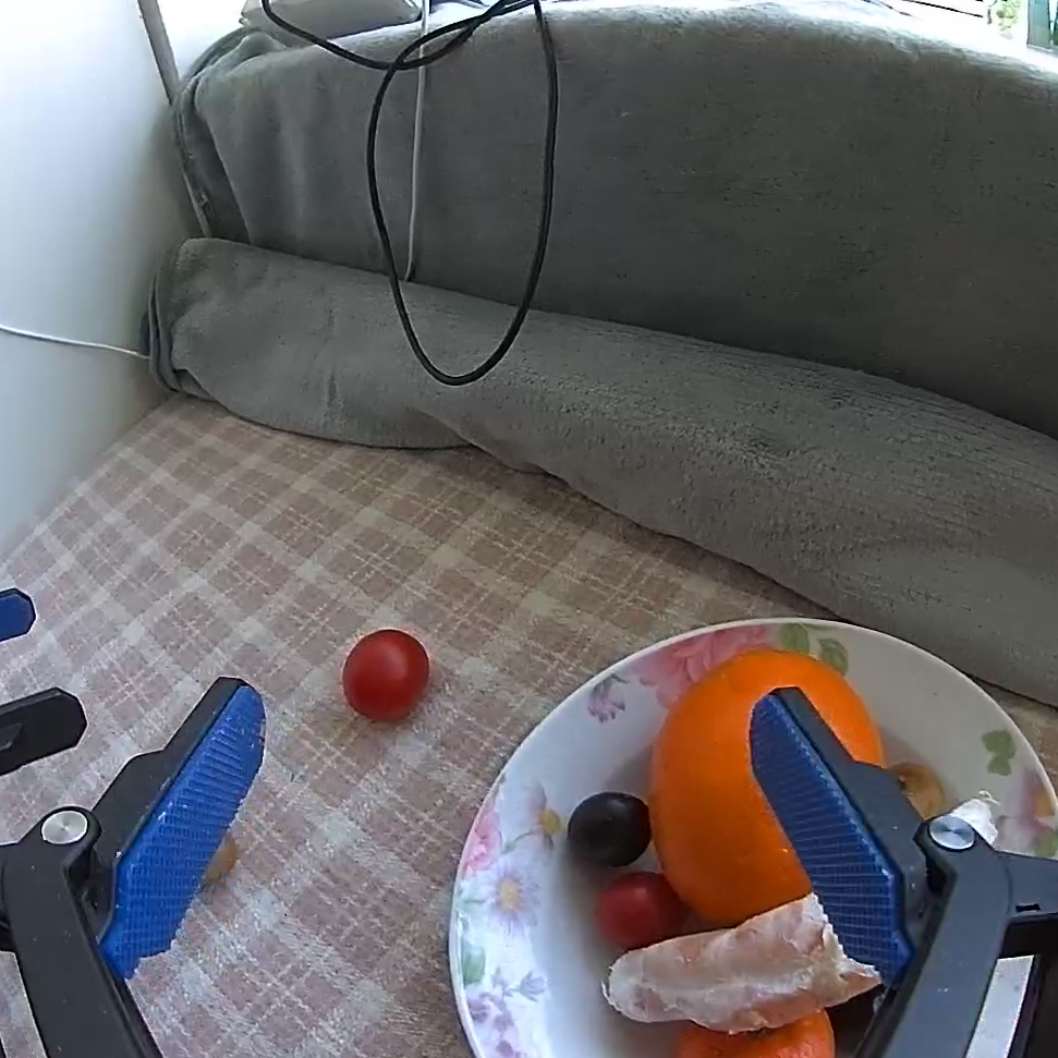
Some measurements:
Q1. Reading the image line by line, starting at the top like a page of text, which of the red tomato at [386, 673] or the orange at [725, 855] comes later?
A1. the orange

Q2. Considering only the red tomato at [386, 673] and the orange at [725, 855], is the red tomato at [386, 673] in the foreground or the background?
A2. the background

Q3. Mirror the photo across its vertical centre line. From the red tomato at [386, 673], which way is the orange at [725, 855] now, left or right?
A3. left

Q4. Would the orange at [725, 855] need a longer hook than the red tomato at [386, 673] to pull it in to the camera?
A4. no

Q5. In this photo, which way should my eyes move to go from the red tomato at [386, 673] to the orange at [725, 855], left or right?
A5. right

